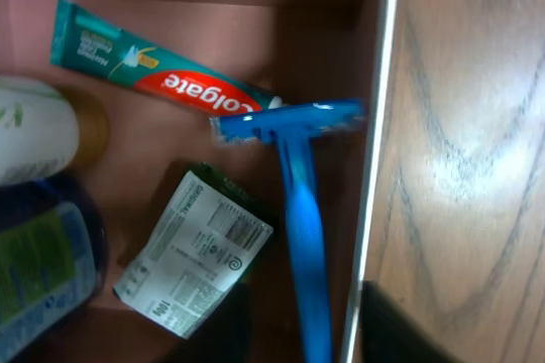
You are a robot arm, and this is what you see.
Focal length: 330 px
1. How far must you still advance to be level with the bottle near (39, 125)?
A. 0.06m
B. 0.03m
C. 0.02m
A.
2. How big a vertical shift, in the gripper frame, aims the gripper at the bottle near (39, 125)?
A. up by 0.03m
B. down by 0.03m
A.
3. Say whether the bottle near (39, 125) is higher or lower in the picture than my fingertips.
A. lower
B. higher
B.
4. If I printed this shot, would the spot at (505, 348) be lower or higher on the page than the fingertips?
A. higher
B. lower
B.
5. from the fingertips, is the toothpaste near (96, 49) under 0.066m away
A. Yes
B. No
B.
